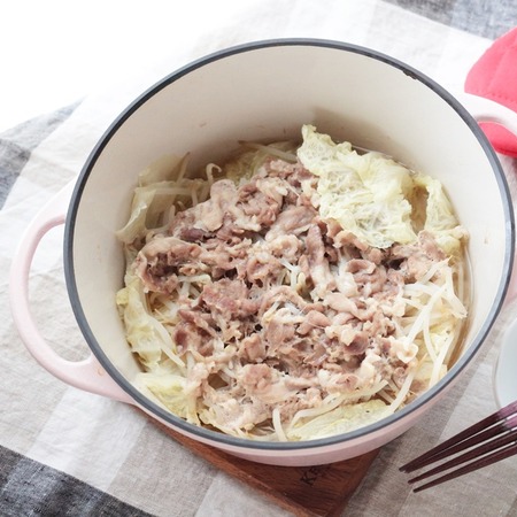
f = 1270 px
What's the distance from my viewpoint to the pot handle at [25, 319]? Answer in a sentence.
Seen from the camera, the pot handle at [25, 319] lies at a depth of 62.9 centimeters.
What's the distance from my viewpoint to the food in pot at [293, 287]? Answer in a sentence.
Seen from the camera, the food in pot at [293, 287] lies at a depth of 69.1 centimeters.
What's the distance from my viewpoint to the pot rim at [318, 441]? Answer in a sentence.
Seen from the camera, the pot rim at [318, 441] lies at a depth of 59.8 centimeters.
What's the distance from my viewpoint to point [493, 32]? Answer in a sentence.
Seen from the camera, point [493, 32] lies at a depth of 81.9 centimeters.
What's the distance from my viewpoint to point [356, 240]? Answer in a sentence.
Seen from the camera, point [356, 240] lies at a depth of 69.9 centimeters.
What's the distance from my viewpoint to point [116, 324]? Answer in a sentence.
Seen from the camera, point [116, 324] lies at a depth of 68.9 centimeters.
